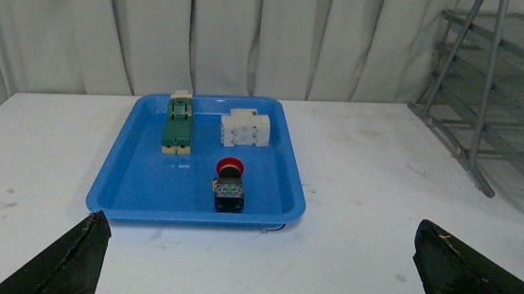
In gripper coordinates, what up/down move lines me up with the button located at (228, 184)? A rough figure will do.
The gripper should go 9 in down.
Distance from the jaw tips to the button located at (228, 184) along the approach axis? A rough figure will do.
12 in in the pointing direction.
